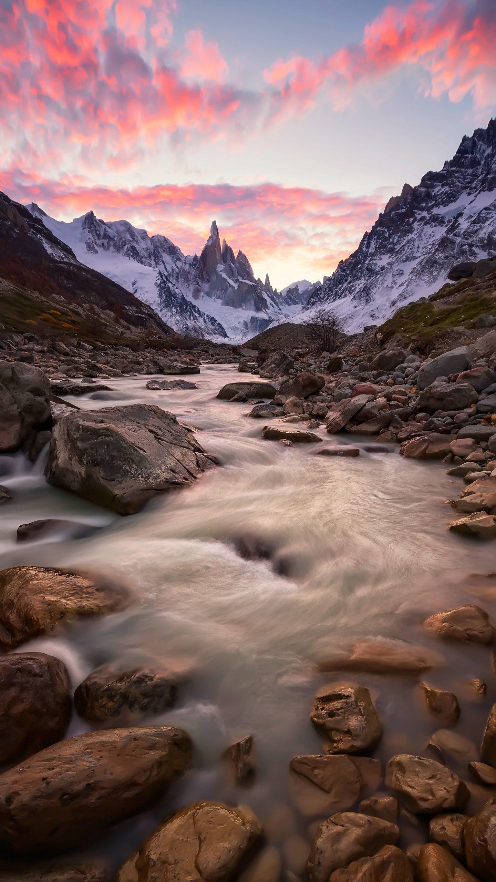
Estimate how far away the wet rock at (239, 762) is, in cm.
246.1
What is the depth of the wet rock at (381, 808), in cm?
206.6
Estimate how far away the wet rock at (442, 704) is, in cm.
267.0
